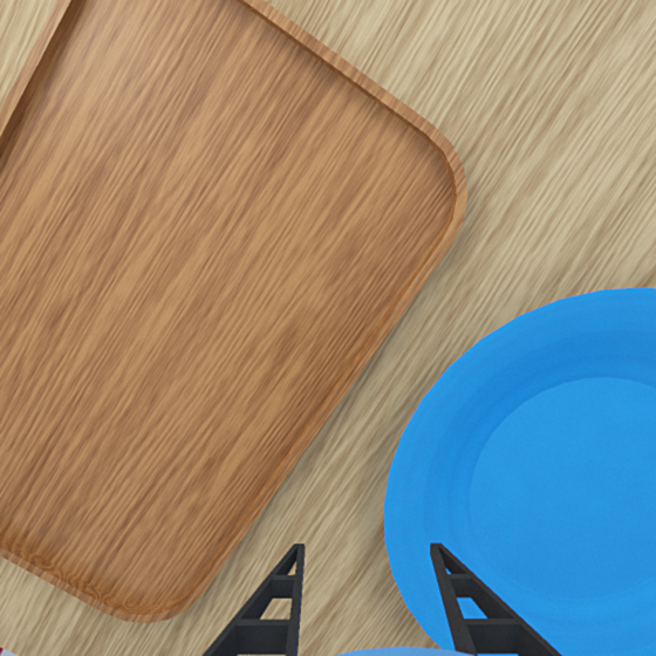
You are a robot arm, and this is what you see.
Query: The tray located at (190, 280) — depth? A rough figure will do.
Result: 24 cm
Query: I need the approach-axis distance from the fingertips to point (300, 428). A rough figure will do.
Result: 9 cm
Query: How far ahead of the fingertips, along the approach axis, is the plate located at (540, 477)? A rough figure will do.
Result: 9 cm
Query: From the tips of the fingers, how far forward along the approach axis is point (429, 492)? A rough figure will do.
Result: 8 cm
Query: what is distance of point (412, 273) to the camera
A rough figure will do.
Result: 24 cm
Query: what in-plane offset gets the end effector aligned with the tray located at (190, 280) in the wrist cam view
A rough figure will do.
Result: 8 cm left, then 7 cm up
